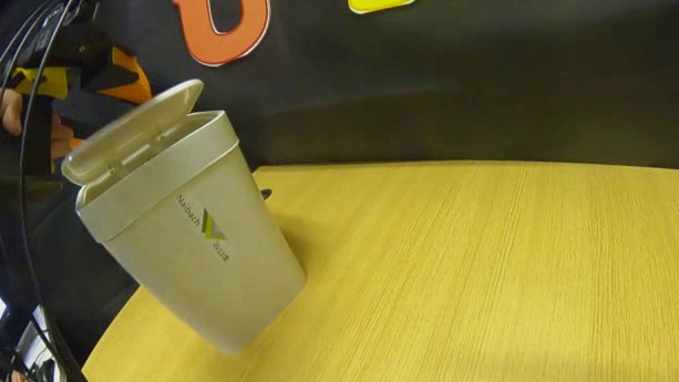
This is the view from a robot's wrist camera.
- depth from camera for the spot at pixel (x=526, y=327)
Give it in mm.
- It's roughly 305 mm from the lens.
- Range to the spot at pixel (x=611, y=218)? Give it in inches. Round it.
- About 15 in.
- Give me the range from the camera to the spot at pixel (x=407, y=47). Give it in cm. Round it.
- 52 cm.
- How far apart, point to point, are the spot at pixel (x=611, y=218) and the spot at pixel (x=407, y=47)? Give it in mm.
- It's about 435 mm.
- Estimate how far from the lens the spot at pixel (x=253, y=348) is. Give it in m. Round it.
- The spot at pixel (x=253, y=348) sits about 0.43 m away.
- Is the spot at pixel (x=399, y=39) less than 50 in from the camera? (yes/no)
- yes
